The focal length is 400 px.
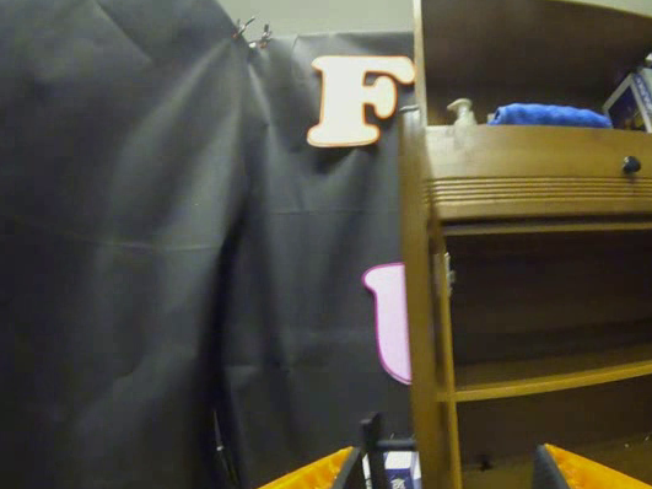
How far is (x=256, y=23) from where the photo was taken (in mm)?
984

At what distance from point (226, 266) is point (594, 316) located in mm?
733

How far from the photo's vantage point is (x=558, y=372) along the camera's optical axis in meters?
0.41

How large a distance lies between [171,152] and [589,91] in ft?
3.01

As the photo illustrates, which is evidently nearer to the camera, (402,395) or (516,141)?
(516,141)

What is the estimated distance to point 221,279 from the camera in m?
0.73

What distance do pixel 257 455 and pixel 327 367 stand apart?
0.25 m

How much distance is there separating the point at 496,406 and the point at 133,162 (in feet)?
2.70

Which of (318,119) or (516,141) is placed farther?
(318,119)

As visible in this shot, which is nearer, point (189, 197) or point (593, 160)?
point (593, 160)

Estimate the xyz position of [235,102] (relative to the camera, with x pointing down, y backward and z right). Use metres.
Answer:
(-0.355, -0.822, -0.223)

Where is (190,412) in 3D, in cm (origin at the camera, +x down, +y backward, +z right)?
(29.2, -56.2, -23.9)

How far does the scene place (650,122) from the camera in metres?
0.50

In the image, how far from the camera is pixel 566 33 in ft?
1.91

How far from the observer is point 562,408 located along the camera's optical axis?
0.62m

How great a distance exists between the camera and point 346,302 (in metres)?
0.79

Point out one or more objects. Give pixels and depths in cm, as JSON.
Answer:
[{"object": "blue cloth", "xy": [548, 116], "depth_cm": 45.2}, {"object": "brown wooden shoe cabinet", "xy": [594, 178], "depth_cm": 38.8}]

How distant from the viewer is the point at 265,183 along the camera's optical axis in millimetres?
848
